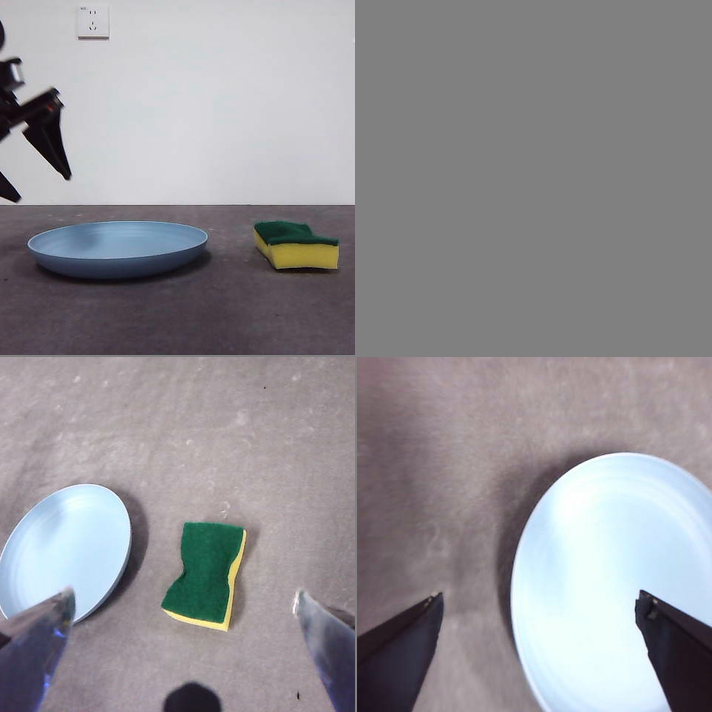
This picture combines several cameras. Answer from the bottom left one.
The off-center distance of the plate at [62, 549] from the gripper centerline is 6.5 inches left.
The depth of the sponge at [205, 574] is 12.8 inches.
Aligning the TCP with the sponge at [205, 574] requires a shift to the right.
